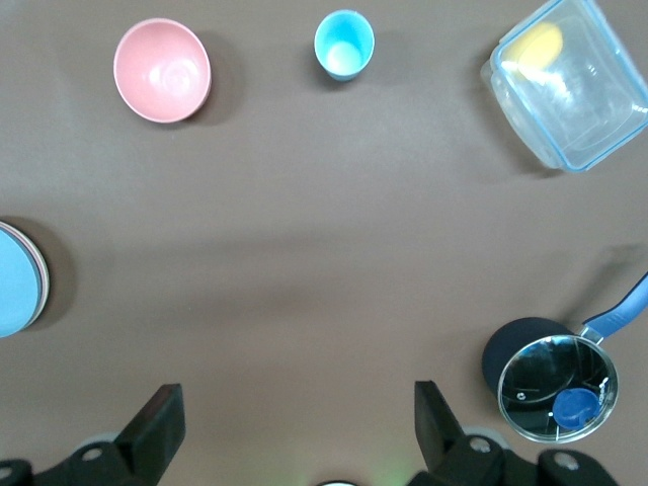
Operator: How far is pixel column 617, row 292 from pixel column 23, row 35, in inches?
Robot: 39.5
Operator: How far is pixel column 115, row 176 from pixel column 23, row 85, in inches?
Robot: 7.6
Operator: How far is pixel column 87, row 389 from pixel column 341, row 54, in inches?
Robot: 27.9
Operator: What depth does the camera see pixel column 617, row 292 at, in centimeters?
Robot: 61.7
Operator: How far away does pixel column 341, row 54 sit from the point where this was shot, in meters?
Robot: 0.565
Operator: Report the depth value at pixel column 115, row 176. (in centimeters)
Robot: 62.4
